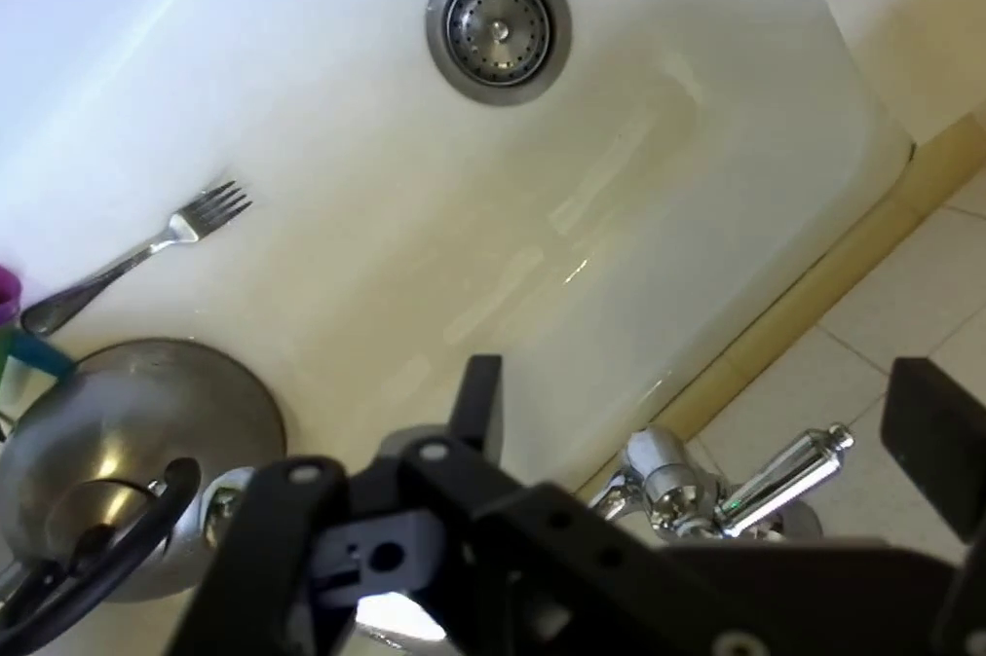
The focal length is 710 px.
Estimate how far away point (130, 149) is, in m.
0.53
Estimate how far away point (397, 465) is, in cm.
11.3
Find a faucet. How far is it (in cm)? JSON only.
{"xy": [697, 508], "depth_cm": 30.2}
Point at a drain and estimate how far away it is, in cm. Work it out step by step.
Location: (498, 12)
Edges: (427, 30), (568, 30)
Span in pixels = 568 − 427 = 141 px
Actual span ≈ 11.0 cm
Distance = focal length × actual span / span in pixels = 710 × 11.0 / 141 = 55.4 cm
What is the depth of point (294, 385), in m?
0.61
